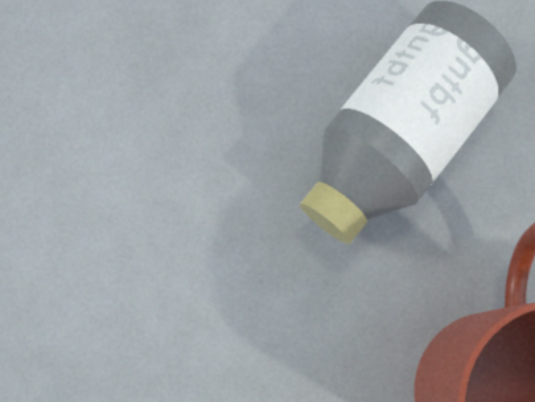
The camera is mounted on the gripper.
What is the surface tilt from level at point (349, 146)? Around 42°
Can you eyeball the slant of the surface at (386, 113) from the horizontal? Around 15°
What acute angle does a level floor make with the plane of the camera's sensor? Around 13°
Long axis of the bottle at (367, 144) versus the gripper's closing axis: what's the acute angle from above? Around 51°
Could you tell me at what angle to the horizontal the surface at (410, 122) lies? Around 8°
